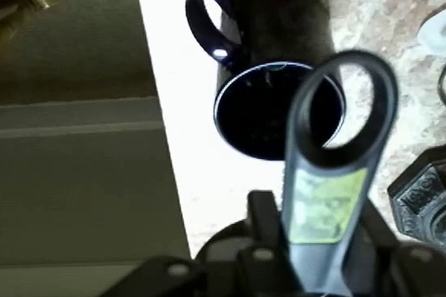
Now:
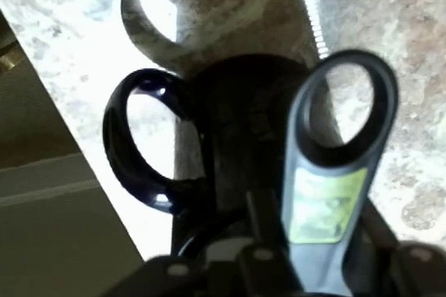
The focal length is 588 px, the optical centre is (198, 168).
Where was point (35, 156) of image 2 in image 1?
[44, 98]
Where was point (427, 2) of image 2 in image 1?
out of view
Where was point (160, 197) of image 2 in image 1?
[219, 49]
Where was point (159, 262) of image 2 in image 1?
on the gripper
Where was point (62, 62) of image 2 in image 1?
out of view
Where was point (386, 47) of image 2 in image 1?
out of view
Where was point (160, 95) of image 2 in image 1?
out of view
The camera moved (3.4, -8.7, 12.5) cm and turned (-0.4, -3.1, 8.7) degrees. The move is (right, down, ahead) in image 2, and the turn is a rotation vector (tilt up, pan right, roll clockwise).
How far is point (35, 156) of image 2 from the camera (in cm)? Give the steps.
In image 1: (44, 98)
Lens distortion: small
With the camera's turn undone = (44, 98) rotated by (0.4, 3.1, -8.7) degrees = (68, 116)
Parallax in y = 116 − 156 = -40 px
Pixels from centre = 116 − 168 = -52 px
Depth = (focal length × move down − pixels from centre × move ahead) ÷ parallax = (588 × (-8.7) − (-52) × 12.5) ÷ (-40) = (-5115.6 − (-650)) ÷ (-40) = -4465.6 ÷ (-40) = 111.6 cm
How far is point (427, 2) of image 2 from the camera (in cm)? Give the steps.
In image 1: out of view, so can't triangulate
Estimated depth ≈ 26.0 cm
